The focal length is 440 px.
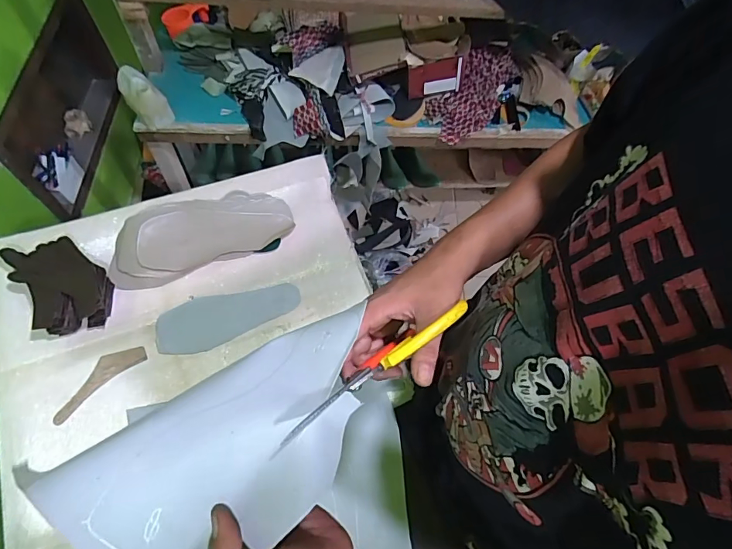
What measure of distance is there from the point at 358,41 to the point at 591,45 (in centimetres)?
54.1

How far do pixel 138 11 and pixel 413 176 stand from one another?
0.830 m

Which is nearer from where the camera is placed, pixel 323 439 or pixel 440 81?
pixel 323 439

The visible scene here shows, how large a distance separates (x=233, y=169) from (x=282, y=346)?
3.806ft

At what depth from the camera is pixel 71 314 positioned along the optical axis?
684mm

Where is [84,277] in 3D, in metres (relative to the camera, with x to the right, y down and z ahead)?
(-0.447, 0.006, 0.703)

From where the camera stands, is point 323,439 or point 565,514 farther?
point 323,439

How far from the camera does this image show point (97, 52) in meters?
1.421

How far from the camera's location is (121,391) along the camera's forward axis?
2.222 feet

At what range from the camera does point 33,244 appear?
736 mm

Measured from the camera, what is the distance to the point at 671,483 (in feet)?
0.712

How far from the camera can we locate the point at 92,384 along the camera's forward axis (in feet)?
2.232

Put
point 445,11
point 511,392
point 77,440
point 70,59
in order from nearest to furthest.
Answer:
point 511,392
point 77,440
point 445,11
point 70,59

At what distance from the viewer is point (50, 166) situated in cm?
123.7

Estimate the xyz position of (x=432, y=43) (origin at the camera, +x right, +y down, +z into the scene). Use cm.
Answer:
(15.8, -55.0, 105.3)

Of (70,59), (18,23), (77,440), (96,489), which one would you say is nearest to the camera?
(96,489)

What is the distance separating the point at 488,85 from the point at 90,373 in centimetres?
104.2

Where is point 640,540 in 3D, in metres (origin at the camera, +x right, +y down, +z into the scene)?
(0.148, 0.144, 0.239)

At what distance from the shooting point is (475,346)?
388mm

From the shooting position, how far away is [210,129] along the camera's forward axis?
3.458ft

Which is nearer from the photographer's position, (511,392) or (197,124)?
(511,392)

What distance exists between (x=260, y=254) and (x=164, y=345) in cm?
21.8

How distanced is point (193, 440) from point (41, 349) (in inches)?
21.13
